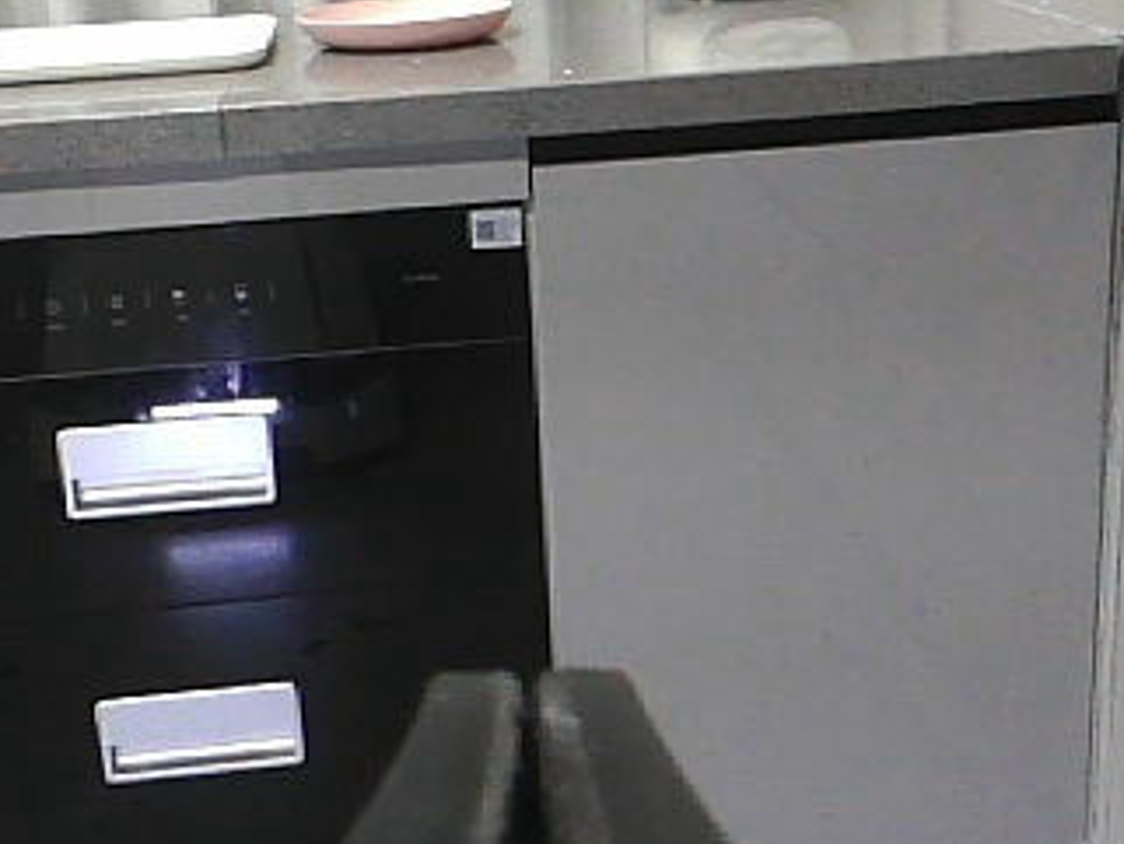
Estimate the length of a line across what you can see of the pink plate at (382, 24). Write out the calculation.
Actual size ≈ 17.5 cm
Opposite edges: (306, 28), (506, 18)
Size in the image = sqrt((506 - 306)^2 + (28 - 18)^2) = 200 px
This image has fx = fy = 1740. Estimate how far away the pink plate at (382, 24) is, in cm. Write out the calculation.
Depth = focal length * actual size / size in the image = 1740 * 17.5 / 200 = 152.2 cm
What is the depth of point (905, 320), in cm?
139.4
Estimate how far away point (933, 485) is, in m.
1.45
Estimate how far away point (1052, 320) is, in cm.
140.4
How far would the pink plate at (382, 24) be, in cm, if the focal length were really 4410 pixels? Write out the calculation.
Depth = focal length * actual size / size in the image = 4410 * 17.5 / 200 = 385.9 cm
